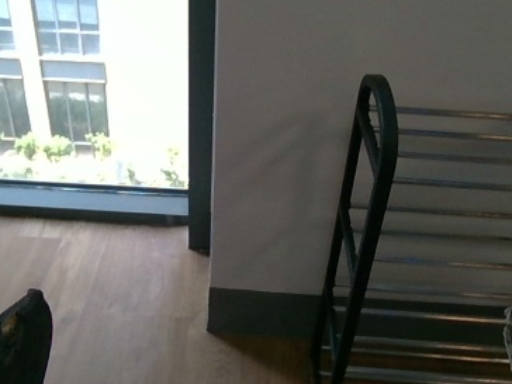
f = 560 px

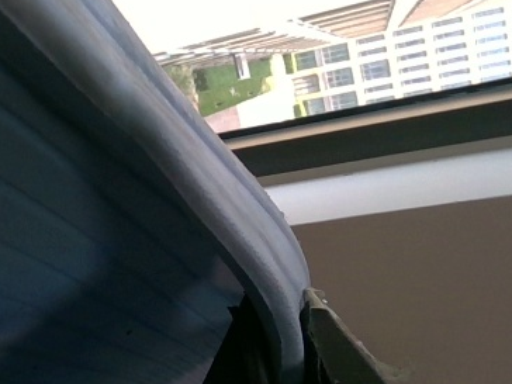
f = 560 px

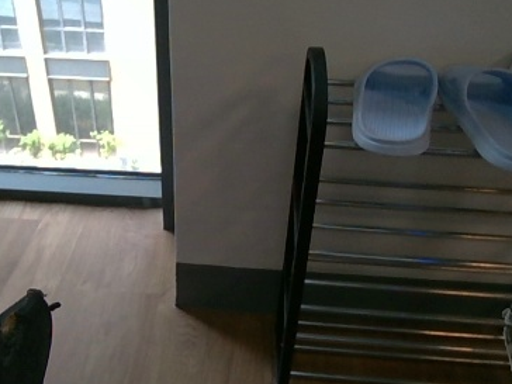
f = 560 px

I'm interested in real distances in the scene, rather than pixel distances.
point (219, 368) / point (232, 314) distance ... 13 centimeters
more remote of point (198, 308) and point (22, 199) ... Point (22, 199)
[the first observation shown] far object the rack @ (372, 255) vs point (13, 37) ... Point (13, 37)
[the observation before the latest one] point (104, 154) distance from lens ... 8 centimeters
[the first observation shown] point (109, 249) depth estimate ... 119 centimeters
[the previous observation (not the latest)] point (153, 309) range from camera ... 10 centimeters
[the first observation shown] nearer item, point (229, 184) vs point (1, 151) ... Point (229, 184)
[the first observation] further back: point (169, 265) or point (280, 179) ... Point (169, 265)
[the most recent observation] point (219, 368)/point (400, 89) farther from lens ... Point (219, 368)
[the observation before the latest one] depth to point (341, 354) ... 8 centimeters
